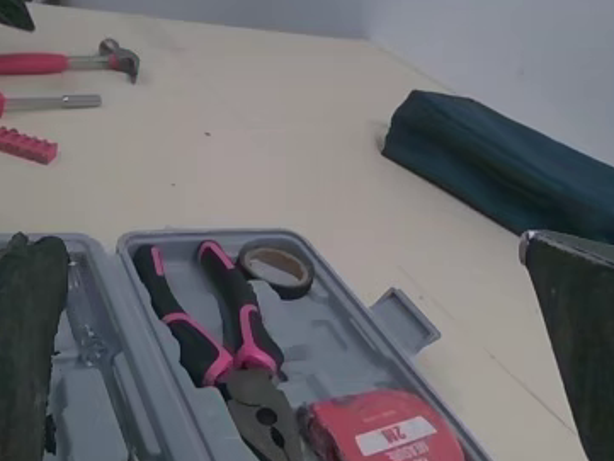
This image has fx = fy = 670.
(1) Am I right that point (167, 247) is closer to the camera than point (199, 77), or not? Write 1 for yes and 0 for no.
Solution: 1
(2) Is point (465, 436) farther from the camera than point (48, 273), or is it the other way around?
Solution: point (465, 436)
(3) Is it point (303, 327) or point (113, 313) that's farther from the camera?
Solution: point (303, 327)
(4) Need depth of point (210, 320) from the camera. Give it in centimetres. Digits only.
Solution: 34.2
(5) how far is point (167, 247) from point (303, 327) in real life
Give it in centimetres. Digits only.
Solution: 8.7
